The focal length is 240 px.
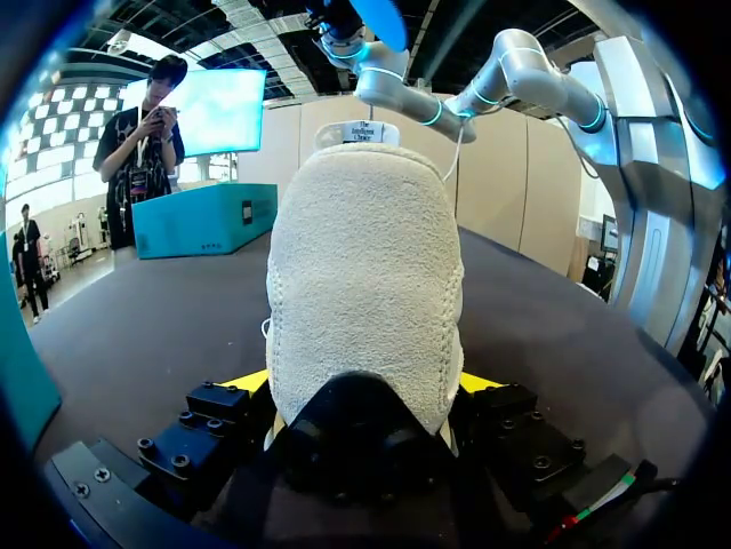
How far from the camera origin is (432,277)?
7.5cm

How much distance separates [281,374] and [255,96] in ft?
5.958

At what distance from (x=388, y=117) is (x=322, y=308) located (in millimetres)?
2387

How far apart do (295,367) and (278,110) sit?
2892 millimetres

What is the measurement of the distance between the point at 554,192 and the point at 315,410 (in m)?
2.963

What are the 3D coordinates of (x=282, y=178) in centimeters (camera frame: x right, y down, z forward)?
(-86.3, -108.2, 232.7)

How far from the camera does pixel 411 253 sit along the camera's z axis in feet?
0.243

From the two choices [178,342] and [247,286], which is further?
[247,286]

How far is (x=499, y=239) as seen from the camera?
219.8cm

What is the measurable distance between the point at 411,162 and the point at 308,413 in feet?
0.284

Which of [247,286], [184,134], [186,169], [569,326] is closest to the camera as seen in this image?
[569,326]

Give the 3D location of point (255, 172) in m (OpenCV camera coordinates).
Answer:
(-1.212, -1.210, 2.324)

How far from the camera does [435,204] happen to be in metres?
0.076

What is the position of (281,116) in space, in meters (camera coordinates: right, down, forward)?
(-0.889, -1.782, 2.077)

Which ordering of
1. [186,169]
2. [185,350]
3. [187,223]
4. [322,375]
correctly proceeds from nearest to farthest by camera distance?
1. [322,375]
2. [185,350]
3. [187,223]
4. [186,169]

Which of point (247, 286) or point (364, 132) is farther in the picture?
point (247, 286)

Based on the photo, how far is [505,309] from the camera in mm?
234

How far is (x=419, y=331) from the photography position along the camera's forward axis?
73mm

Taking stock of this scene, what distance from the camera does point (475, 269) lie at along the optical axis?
36.2 cm

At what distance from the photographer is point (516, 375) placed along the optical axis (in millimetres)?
139

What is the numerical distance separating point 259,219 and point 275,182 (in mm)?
2101

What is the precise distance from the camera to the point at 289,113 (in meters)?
2.062

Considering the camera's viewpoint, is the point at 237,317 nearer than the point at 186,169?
Yes
